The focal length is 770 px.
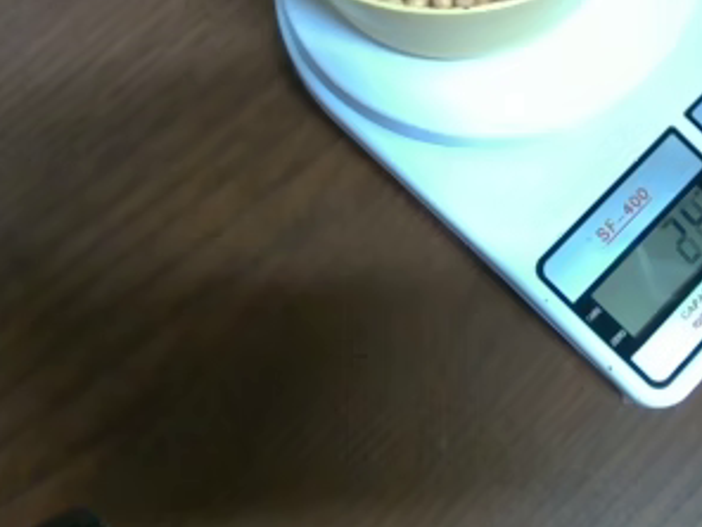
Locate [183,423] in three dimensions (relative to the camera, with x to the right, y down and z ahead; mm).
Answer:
(-53, 52, 263)

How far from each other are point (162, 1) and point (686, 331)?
0.755 ft

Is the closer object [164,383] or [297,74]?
[164,383]

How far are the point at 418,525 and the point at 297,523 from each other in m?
0.038

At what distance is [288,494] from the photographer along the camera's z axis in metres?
0.250

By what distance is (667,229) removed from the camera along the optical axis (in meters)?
0.232

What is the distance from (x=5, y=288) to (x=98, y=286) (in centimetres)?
3.3

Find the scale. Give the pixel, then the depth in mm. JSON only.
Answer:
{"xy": [677, 74], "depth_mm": 243}

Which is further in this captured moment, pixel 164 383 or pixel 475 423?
pixel 164 383

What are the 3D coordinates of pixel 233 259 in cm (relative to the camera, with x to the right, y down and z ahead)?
(-3.9, -0.1, 27.7)

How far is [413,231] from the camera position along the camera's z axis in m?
0.268

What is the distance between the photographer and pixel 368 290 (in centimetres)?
26.5

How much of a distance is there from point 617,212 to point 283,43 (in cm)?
14.2

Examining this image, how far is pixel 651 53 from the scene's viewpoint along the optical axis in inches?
9.44

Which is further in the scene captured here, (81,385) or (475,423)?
(81,385)

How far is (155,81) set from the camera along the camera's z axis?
30.4cm

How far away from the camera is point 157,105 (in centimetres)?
30.1

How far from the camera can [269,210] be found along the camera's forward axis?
0.280 metres
